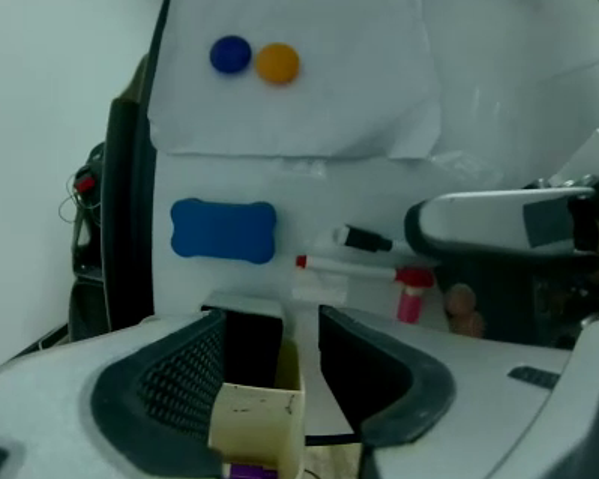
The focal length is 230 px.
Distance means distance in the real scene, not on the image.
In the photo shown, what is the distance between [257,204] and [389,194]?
0.093 metres

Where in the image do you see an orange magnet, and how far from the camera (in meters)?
[278,60], 0.119 meters

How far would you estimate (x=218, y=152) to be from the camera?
0.133 metres

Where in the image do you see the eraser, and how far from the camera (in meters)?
[249,352], 0.135 meters

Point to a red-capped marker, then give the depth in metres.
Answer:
(359,262), 0.167 metres

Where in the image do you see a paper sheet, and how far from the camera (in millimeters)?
(293, 11), 113 millimeters

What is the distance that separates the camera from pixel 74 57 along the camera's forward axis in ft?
0.780

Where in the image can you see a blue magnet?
(231, 54)

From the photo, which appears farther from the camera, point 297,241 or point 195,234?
point 297,241

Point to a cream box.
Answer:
(255, 418)

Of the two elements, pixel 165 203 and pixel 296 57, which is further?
pixel 165 203

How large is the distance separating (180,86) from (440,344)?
19.4 centimetres

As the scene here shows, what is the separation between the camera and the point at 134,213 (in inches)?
5.47

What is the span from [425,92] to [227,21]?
0.494ft

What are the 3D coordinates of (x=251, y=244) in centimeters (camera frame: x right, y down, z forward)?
(-3.1, 0.3, 14.4)

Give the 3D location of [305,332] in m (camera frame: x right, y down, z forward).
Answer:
(0.006, 0.074, 0.178)

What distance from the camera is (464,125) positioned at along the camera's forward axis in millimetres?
150

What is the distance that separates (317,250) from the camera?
0.530 ft

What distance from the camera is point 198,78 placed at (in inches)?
4.66

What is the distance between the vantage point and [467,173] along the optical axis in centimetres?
15.9

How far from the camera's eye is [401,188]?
157 mm

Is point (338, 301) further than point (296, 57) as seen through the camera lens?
Yes

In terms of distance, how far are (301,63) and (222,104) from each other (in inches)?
2.39
